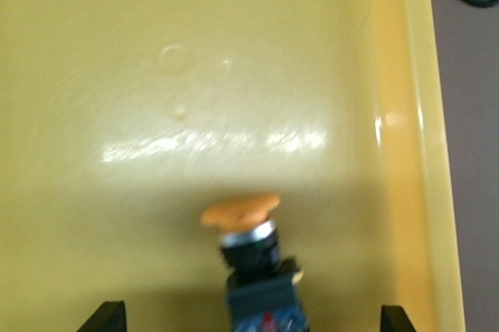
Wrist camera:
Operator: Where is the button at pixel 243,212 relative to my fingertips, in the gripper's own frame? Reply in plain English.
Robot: The hand-frame displacement from the fingertips to the button at pixel 243,212 is 0.009 meters left, 0.028 meters up and 0.048 meters forward.
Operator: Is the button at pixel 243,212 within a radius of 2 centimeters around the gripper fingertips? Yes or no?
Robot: No.
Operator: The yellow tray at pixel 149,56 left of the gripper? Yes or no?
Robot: Yes.
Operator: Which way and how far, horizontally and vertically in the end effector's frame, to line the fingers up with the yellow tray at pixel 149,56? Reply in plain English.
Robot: The alignment correction needed for the yellow tray at pixel 149,56 in the gripper frame is 0.061 meters left and 0.106 meters up.
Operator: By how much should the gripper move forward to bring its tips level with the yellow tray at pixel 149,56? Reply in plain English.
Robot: The gripper's remaining advance to be level with the yellow tray at pixel 149,56 is 0.080 meters.
